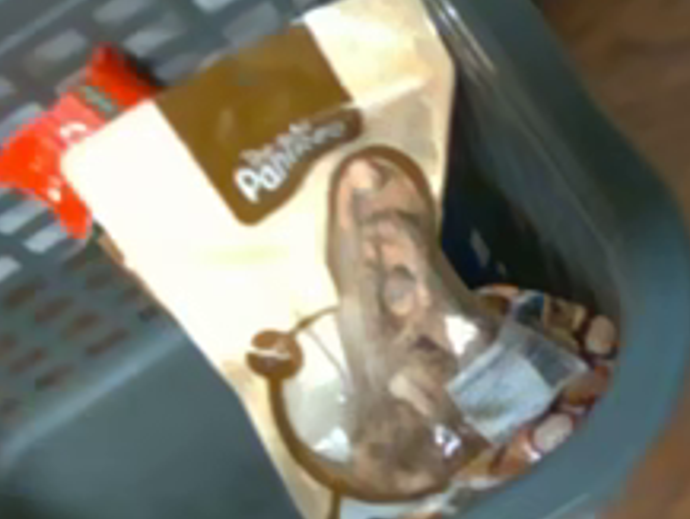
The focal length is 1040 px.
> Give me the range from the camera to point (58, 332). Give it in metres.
0.60 metres
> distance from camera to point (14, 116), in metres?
0.47 metres
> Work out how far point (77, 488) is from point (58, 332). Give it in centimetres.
9 centimetres
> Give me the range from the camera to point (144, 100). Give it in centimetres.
45 centimetres
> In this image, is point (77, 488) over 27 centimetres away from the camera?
Yes
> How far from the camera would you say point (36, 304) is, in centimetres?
58 centimetres
